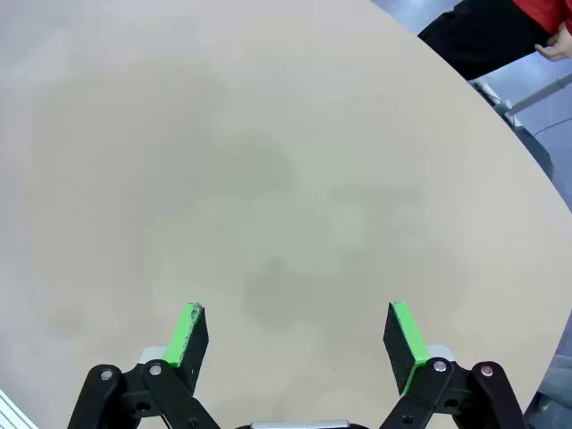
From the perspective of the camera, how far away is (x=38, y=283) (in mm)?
226

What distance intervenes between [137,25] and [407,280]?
0.372 metres

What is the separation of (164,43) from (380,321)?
335 millimetres

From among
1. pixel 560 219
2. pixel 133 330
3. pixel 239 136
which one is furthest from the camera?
pixel 560 219

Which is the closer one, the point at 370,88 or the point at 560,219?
the point at 370,88

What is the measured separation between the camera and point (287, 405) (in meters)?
0.252

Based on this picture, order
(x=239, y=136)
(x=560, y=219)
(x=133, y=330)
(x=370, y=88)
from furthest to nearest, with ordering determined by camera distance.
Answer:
(x=560, y=219) → (x=370, y=88) → (x=239, y=136) → (x=133, y=330)

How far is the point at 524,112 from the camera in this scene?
1.409 meters

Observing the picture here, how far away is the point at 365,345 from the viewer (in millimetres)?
270

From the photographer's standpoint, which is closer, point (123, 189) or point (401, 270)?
point (123, 189)

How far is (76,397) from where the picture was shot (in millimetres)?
219

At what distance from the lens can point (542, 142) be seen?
1.393 m

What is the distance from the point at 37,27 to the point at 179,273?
1.124 ft

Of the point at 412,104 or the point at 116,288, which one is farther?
the point at 412,104

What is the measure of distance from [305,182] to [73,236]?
0.209 metres

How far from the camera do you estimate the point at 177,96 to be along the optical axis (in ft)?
0.879

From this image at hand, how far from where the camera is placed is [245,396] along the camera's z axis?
24.7cm

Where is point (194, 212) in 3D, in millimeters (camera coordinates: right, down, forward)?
(-76, -7, 259)

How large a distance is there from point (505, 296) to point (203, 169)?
1.138ft

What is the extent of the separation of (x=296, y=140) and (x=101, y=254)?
196 mm

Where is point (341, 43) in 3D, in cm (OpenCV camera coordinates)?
(5.8, -18.7, 30.5)

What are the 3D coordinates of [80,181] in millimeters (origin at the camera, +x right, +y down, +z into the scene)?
(-181, -34, 244)

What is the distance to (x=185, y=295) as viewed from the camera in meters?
0.250
